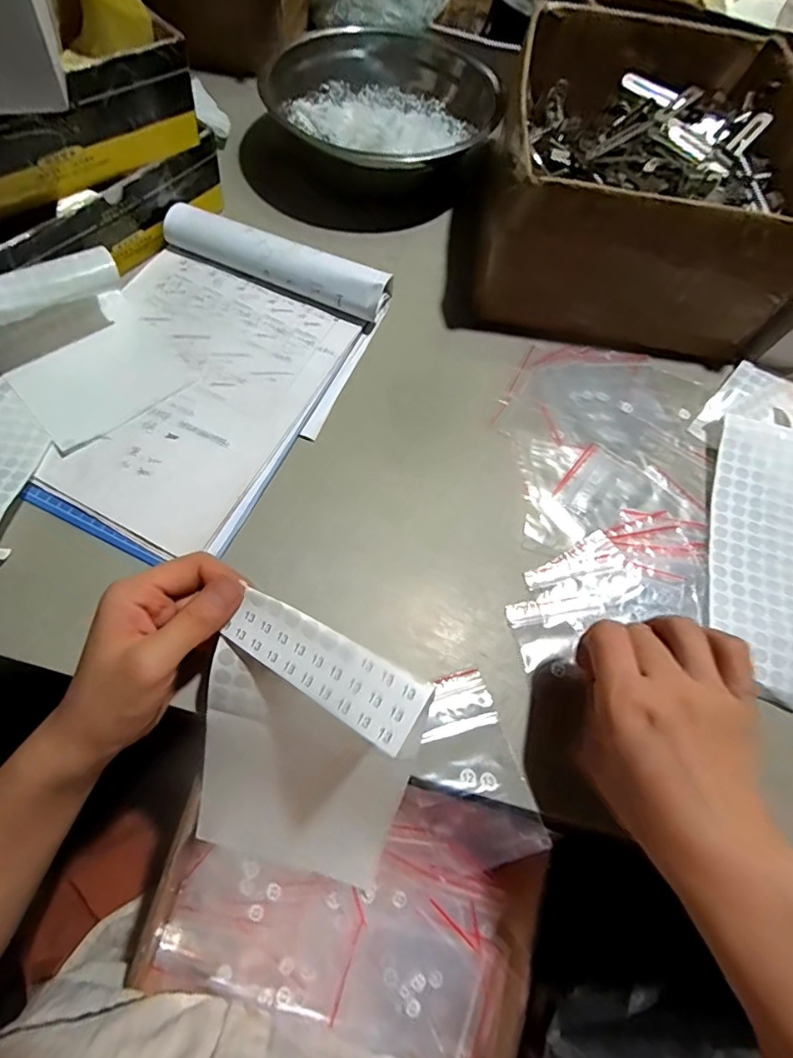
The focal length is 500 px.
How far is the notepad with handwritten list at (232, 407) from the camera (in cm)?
41.5
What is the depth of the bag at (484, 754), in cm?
31.6
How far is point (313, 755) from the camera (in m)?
0.280
